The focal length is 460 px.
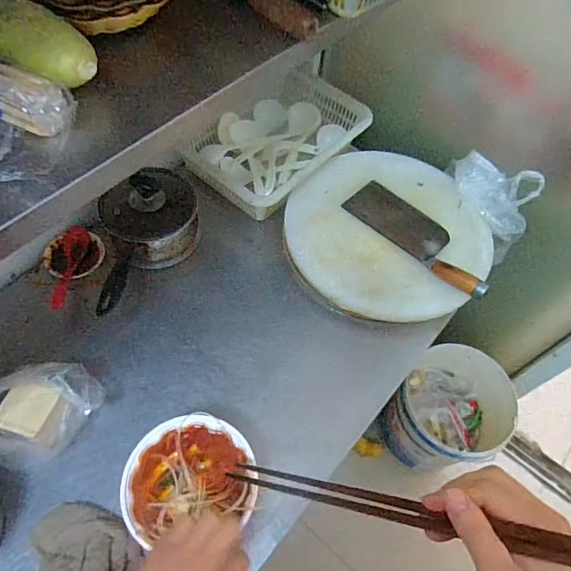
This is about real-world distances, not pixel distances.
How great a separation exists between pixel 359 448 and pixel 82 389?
1.053m

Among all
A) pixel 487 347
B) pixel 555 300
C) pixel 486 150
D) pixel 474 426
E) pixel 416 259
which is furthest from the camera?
pixel 474 426

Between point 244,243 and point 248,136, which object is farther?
point 248,136

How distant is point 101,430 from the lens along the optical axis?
67.1 cm

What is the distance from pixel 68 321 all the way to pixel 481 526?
65.0cm

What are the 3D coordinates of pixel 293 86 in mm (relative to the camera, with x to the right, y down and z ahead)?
(18, -421, 977)

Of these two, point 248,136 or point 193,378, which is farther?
point 248,136

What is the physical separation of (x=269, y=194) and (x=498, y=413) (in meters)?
0.927

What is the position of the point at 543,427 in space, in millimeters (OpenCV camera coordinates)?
(859, 475, 1540)

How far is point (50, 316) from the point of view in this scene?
74.0cm

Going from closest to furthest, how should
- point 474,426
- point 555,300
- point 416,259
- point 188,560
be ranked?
point 188,560
point 416,259
point 555,300
point 474,426

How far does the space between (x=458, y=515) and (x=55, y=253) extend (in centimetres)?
73.9

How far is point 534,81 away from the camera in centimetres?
77.9

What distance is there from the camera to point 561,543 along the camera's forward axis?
0.285 metres

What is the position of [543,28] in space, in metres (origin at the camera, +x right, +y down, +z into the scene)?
(0.397, -0.395, 0.711)

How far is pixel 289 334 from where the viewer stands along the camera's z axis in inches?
30.53

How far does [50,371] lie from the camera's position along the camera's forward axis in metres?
0.611

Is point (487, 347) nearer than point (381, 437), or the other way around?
point (487, 347)

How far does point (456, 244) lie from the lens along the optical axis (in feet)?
2.805

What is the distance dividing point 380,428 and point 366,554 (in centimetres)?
35.2

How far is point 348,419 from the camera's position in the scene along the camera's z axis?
2.350 ft

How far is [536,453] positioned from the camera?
1.507 metres

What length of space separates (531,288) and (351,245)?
0.520 m
